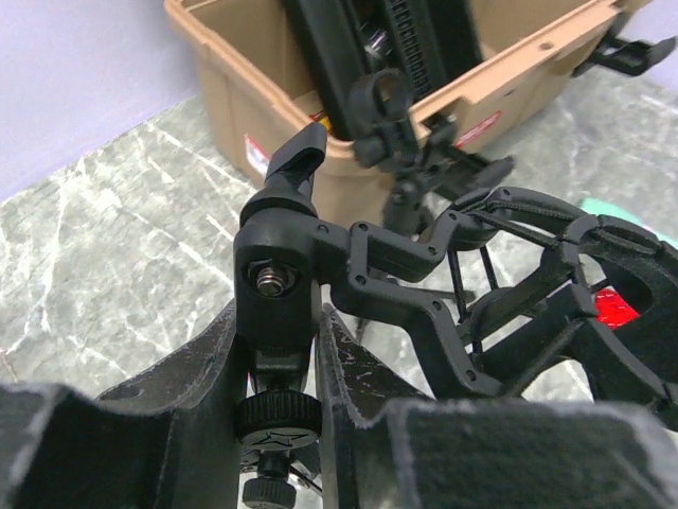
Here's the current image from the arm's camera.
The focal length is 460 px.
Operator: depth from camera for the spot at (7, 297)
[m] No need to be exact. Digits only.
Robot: 0.40
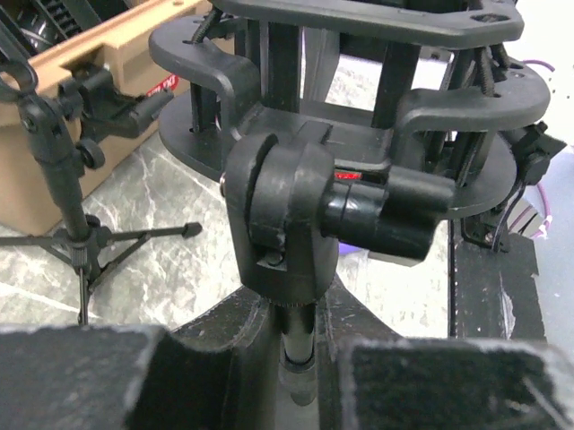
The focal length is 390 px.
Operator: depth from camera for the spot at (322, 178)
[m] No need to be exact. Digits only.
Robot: 0.06
